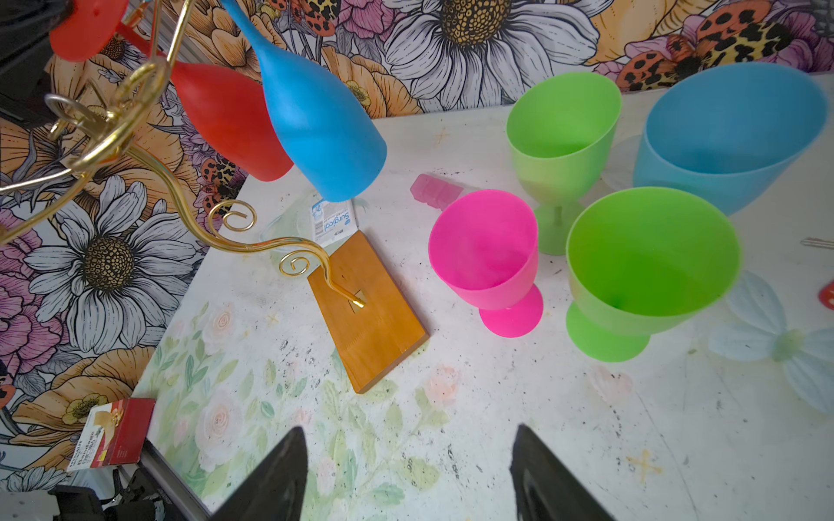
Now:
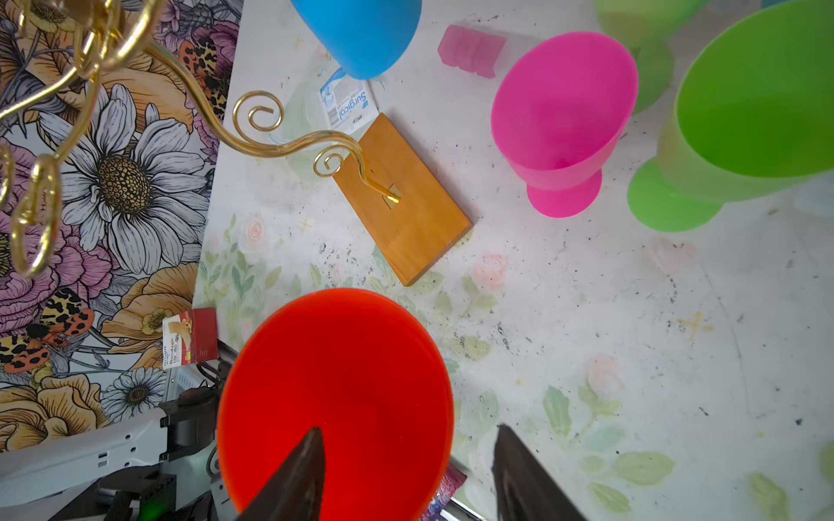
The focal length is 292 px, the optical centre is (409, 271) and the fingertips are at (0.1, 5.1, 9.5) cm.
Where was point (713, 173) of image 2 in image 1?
[607, 306]
